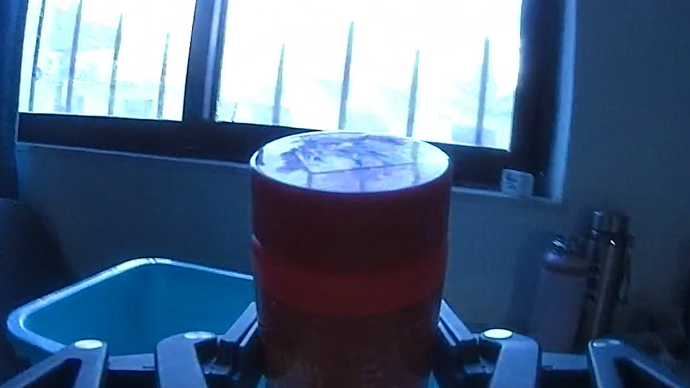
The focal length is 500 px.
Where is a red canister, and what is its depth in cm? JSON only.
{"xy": [349, 219], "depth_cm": 8.6}
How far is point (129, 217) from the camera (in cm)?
95.3
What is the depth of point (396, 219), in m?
0.088
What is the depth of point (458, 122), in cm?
101.5
